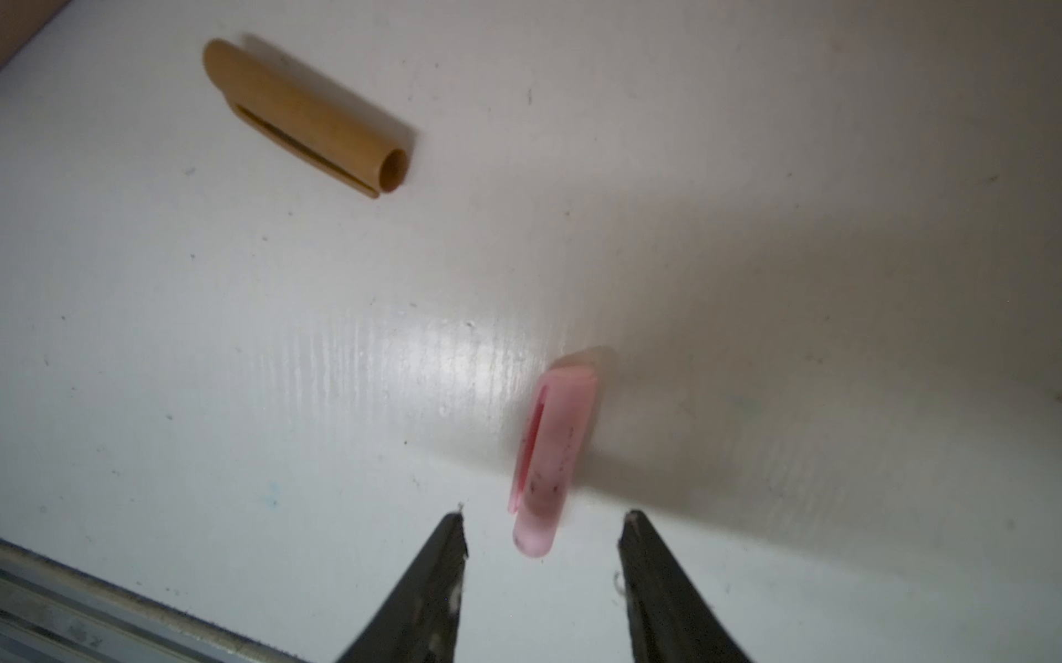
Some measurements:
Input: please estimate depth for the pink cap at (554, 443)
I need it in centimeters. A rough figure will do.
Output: The distance between the lens and the pink cap at (554, 443) is 11 cm.
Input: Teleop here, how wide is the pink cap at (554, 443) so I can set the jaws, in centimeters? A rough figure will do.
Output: The pink cap at (554, 443) measures 2 cm across.
